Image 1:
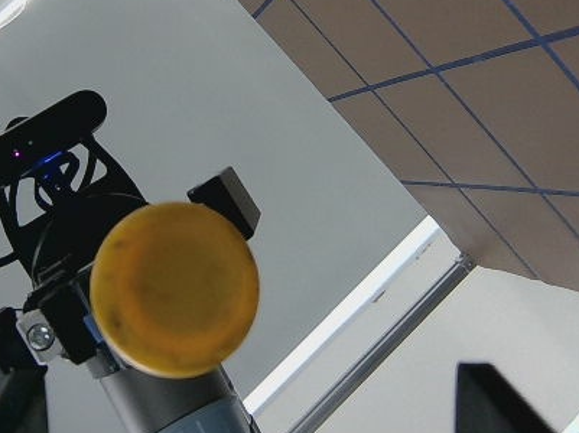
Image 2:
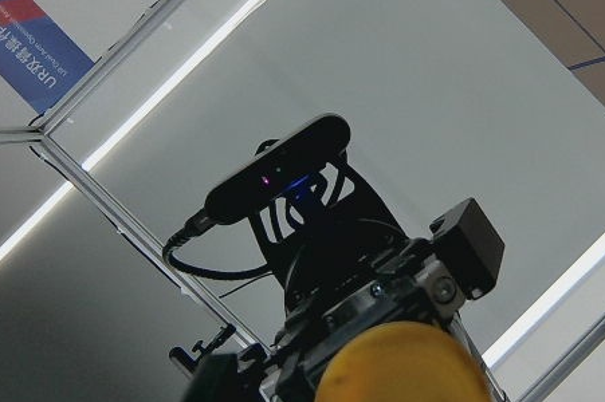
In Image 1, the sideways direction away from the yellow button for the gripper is right.
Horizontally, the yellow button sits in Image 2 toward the right.
